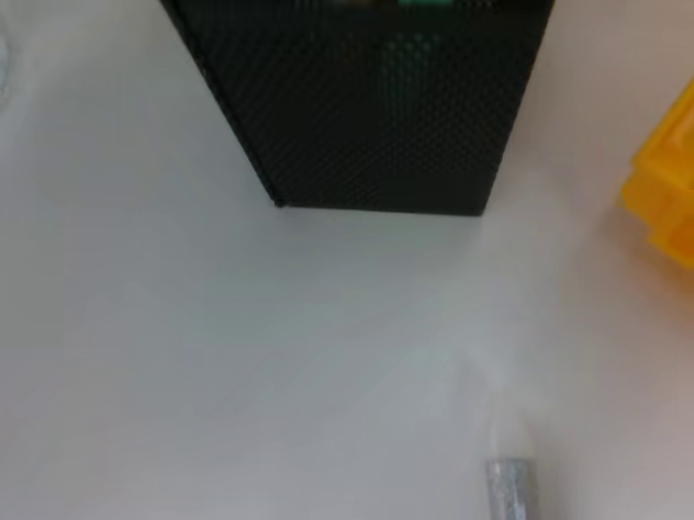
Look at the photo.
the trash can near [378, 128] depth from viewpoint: 0.16 m
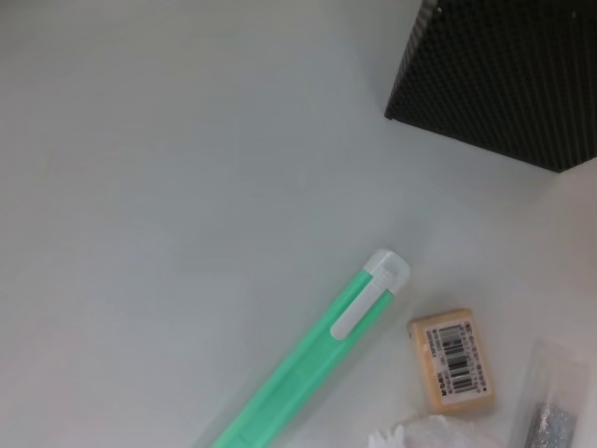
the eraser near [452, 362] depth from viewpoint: 0.20 m
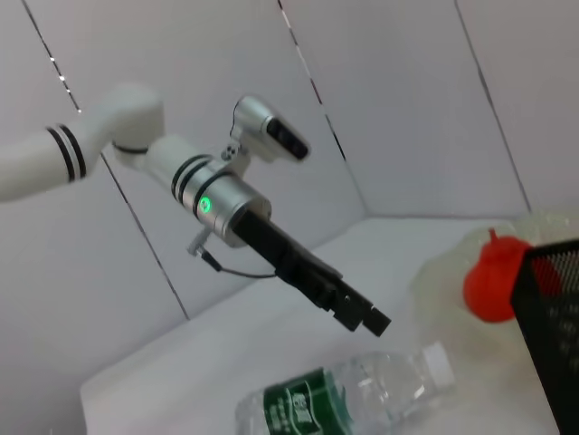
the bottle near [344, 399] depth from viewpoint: 0.43 m
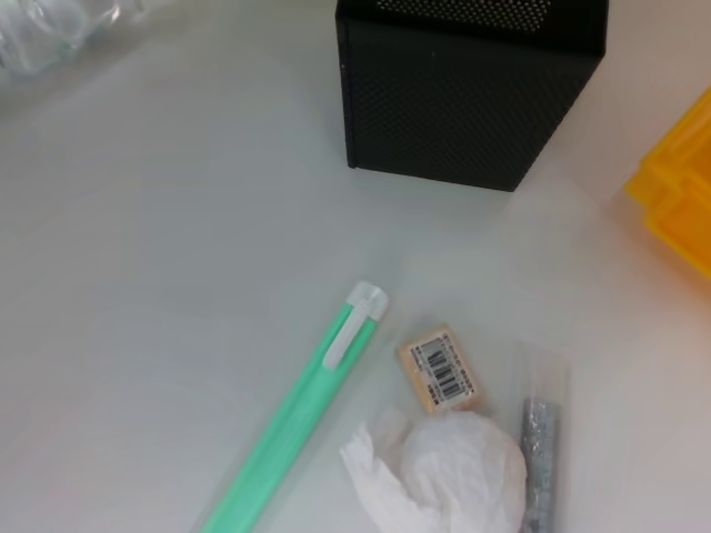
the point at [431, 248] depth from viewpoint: 0.28 m
